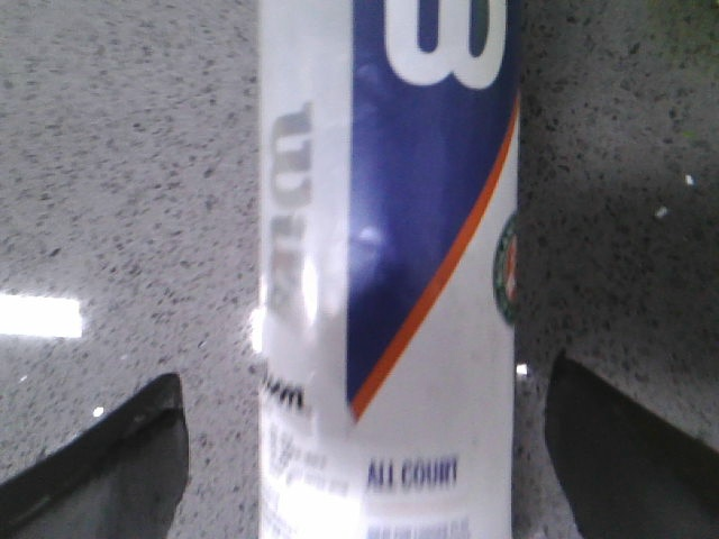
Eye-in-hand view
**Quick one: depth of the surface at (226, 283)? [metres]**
The camera is 0.224 metres from the surface at (226, 283).

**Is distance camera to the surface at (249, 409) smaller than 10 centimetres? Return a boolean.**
False

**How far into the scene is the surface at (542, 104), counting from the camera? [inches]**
Looks like 7.3 inches.

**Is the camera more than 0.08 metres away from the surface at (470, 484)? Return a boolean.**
True

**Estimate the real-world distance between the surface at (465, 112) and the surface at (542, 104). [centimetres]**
The distance is about 6.7 centimetres.

